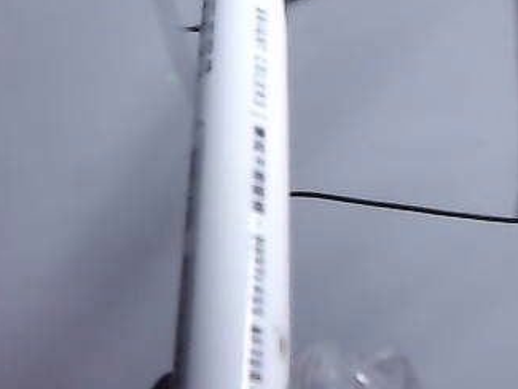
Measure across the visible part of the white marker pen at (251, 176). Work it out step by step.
Physical span ≈ 1.4 cm
Edges: (192, 173), (287, 179)
Span in pixels = √((287 − 192)² + (179 − 173)²) = 95 px
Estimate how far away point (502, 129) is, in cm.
24.3
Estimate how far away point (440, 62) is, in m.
0.236
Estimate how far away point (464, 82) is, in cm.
23.7
